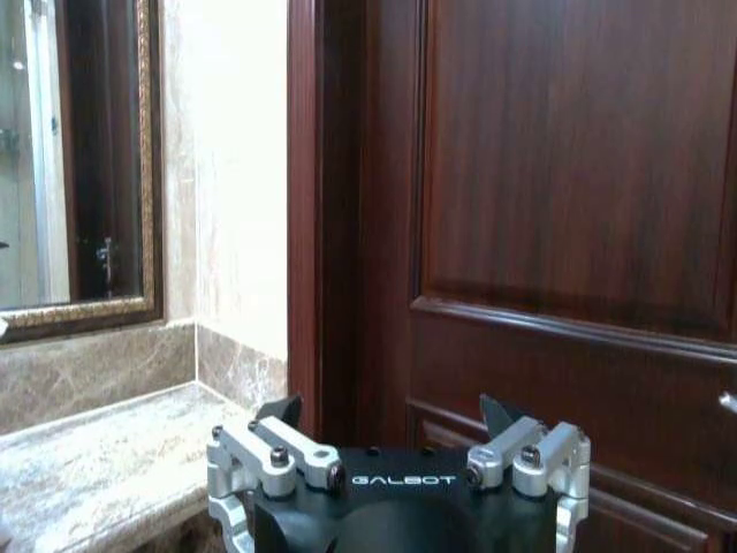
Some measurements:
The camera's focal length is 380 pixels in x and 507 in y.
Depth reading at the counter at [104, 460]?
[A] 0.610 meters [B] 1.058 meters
A
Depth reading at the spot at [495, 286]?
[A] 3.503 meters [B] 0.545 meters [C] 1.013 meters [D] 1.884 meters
B
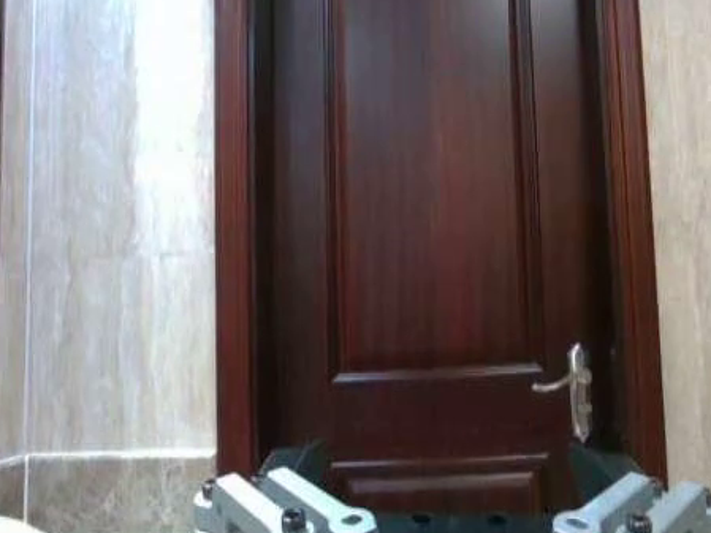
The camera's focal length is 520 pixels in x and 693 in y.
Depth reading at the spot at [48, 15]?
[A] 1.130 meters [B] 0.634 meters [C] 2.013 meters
A
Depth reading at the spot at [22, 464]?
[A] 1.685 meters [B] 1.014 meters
B
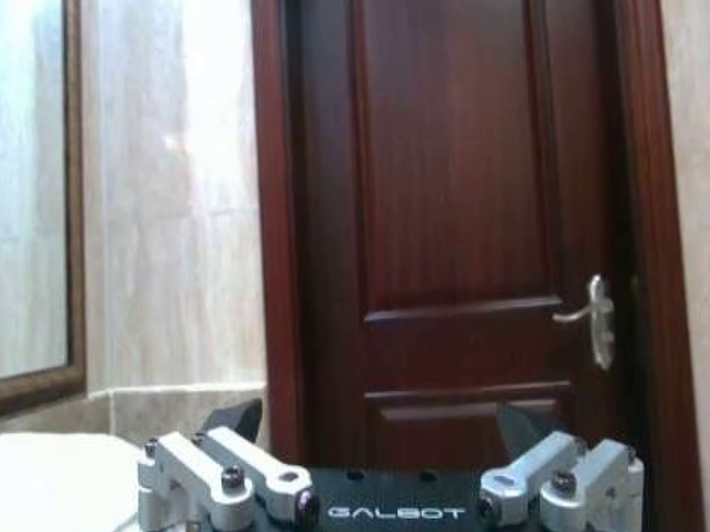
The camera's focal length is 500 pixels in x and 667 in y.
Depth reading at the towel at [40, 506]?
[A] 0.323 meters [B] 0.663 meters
B
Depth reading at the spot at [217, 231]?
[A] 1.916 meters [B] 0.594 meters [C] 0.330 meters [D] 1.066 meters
D
